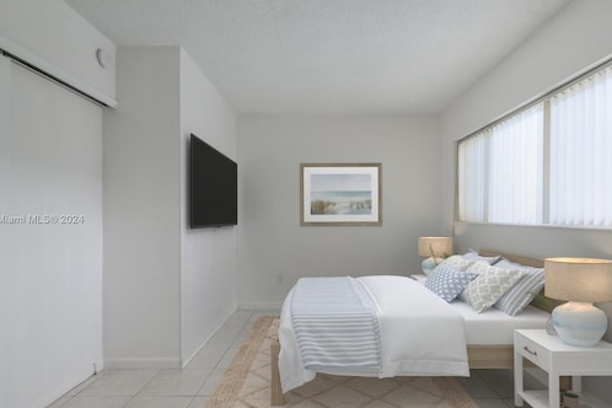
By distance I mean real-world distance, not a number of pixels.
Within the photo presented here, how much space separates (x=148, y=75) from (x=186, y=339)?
2.35 meters

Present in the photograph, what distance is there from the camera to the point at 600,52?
7.65 ft

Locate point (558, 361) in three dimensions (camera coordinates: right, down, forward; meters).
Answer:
(1.40, 0.88, 1.99)

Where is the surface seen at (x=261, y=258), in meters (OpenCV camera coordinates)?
(-0.64, 0.79, 5.38)

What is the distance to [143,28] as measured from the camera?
10.1ft

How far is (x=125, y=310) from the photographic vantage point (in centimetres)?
327

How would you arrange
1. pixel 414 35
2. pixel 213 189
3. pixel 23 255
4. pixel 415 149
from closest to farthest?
1. pixel 23 255
2. pixel 414 35
3. pixel 213 189
4. pixel 415 149

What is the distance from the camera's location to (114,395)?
2.74 meters

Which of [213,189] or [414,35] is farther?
[213,189]

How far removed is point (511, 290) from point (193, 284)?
2.77 m

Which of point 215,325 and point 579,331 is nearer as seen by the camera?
point 579,331

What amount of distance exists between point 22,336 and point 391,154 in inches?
178

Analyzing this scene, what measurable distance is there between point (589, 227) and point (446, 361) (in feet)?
4.21

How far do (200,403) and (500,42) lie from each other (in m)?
3.68

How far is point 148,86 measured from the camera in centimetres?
336

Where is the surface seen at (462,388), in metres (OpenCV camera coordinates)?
(1.19, 1.40, 2.74)

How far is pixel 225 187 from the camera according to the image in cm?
453

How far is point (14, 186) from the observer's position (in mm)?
2384

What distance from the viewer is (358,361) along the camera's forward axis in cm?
243

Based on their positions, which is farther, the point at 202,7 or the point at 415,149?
the point at 415,149

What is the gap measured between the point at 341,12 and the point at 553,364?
2631mm

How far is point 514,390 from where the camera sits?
8.55ft

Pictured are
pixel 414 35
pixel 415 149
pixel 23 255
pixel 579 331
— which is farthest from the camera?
pixel 415 149
